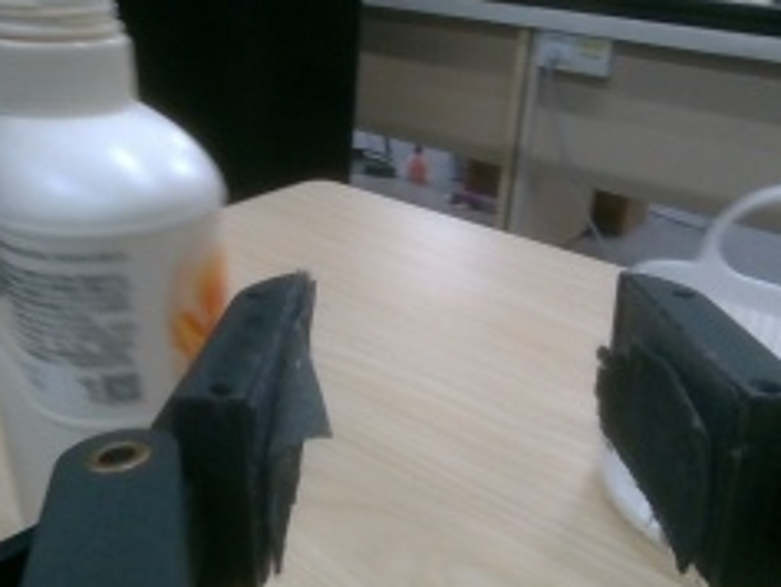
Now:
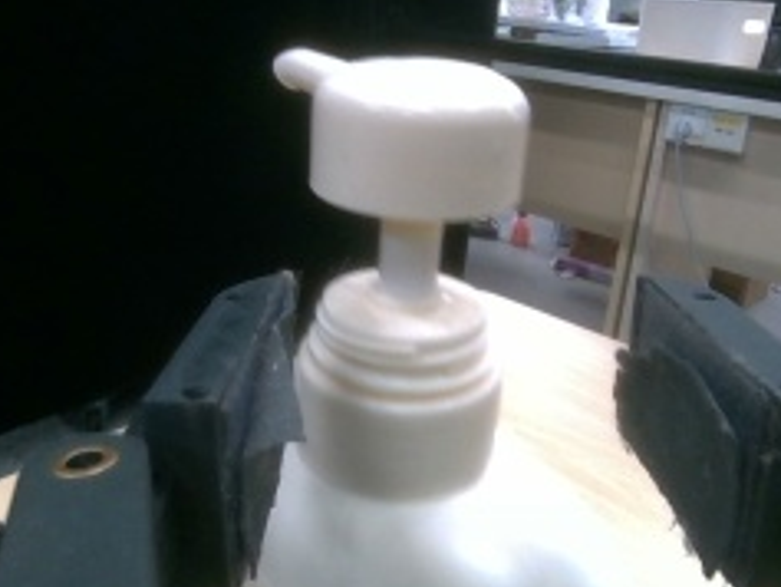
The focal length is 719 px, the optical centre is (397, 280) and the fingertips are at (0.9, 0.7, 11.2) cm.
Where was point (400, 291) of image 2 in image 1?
out of view
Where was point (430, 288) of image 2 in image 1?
out of view
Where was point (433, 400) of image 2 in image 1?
[50, 42]
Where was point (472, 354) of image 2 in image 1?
[86, 14]
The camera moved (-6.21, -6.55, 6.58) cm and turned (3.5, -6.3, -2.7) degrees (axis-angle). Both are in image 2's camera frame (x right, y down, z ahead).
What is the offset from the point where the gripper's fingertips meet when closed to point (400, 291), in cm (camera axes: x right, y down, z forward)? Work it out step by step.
In image 1: out of view, so can't triangulate
Estimated depth ~ 11.2 cm
Right of the camera = (x - centre x) * depth / focal length = (400 - 397) * 11.2 / 719 = 0.0 cm
Down from the camera = (y - centre y) * depth / focal length = (291 - 280) * 11.2 / 719 = 0.2 cm
From the fingertips = (right, down, depth) - fingertips = (0.0, 0.2, 11.2) - (0.9, 0.7, 11.2) = (-0.9, -0.5, 0.0) cm
If I closed now, would that point be between the fingertips? yes
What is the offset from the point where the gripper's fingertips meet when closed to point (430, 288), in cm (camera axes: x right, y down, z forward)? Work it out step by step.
In image 1: out of view, so can't triangulate
Estimated depth ~ 11.3 cm
Right of the camera = (x - centre x) * depth / focal length = (430 - 397) * 11.3 / 719 = 0.5 cm
Down from the camera = (y - centre y) * depth / focal length = (288 - 280) * 11.3 / 719 = 0.1 cm
From the fingertips = (right, down, depth) - fingertips = (0.5, 0.1, 11.3) - (0.9, 0.7, 11.2) = (-0.4, -0.6, 0.1) cm
If I closed now, would that point be between the fingertips? yes
